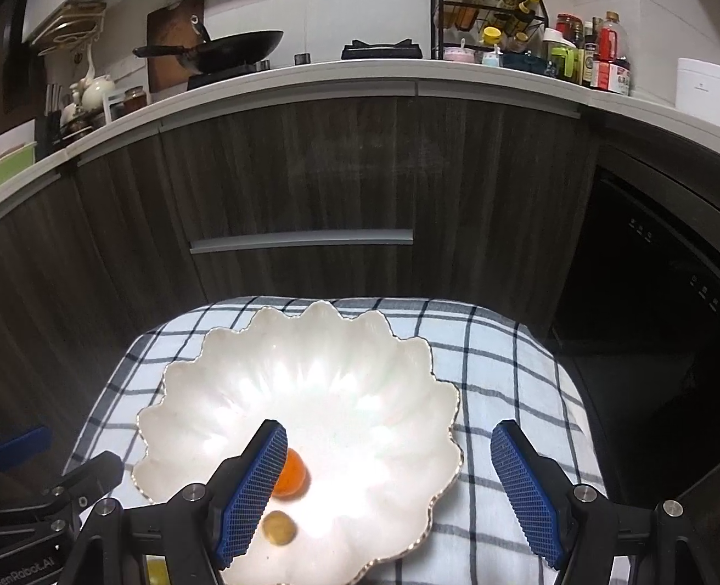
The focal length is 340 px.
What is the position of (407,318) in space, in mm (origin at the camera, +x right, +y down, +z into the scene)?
(60, 33, 428)

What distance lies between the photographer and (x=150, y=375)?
0.371 m

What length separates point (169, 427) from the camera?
26.7cm

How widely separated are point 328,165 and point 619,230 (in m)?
0.606

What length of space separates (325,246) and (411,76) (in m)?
0.434

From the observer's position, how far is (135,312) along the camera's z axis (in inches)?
38.70

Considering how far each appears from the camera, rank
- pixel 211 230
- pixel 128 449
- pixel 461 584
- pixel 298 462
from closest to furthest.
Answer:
pixel 461 584 → pixel 298 462 → pixel 128 449 → pixel 211 230

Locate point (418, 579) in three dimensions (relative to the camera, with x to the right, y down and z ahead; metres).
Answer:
(0.039, 0.213, 0.183)

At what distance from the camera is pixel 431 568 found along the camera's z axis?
0.617 feet

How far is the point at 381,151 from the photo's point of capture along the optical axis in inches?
26.08

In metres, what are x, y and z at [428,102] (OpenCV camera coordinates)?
(0.127, -0.383, 0.588)

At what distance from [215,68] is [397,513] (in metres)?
1.073

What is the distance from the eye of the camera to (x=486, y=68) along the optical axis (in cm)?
50.9

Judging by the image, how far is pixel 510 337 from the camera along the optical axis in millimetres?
384

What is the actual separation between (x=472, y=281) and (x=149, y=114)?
35.38 inches

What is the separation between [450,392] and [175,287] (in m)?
0.913

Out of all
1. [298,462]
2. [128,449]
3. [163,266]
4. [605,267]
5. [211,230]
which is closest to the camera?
[298,462]

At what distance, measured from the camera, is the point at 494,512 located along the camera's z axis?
0.217 m

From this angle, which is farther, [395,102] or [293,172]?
[293,172]

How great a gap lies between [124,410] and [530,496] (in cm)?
43.2

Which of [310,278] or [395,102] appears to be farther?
[310,278]

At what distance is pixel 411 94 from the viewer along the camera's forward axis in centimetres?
58.2

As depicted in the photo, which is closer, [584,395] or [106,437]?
[106,437]
